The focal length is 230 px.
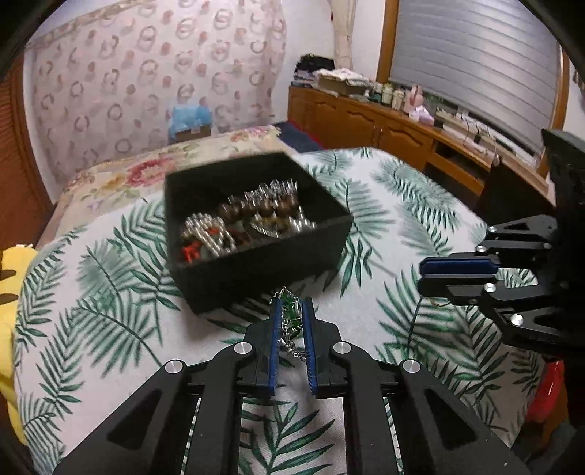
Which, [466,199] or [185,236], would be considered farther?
[466,199]

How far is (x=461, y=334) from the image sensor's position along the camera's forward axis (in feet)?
0.49

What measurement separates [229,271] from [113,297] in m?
0.12

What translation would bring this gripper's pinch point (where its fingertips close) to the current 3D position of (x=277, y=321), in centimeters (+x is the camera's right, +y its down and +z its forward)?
(-0.6, -0.2, -3.3)

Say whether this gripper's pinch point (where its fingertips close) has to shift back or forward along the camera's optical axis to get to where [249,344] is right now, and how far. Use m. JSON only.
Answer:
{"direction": "back", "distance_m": 0.051}

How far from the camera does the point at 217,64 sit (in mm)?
1341

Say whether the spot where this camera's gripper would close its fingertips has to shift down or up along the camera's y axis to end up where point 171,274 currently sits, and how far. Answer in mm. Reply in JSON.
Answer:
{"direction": "up", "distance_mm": 20}

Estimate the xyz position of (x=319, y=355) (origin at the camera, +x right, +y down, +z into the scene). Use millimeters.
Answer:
(10, 41, 79)

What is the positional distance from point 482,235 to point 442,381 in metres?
0.26

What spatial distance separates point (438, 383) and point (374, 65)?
2.19m

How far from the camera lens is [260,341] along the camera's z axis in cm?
8.6

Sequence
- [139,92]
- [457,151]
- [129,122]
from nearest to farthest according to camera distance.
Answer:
[457,151] → [139,92] → [129,122]

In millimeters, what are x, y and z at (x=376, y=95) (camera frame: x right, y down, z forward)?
(668, -1232, 1405)

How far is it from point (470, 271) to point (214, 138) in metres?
1.34

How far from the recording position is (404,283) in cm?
18.9

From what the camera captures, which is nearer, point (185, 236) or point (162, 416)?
point (162, 416)

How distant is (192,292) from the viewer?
0.13 metres

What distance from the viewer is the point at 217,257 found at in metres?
0.12

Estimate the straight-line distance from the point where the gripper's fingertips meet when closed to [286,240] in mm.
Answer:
40

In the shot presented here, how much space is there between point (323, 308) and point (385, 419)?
123mm

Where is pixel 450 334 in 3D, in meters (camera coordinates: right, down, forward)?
(0.139, 0.075, 0.152)

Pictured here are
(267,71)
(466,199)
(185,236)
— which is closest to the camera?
(185,236)

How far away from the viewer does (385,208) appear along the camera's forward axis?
0.27 metres

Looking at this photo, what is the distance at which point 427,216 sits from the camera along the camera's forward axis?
0.27 meters

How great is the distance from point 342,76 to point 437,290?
1765mm

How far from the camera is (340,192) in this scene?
0.28 m

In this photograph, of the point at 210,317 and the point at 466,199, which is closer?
the point at 210,317
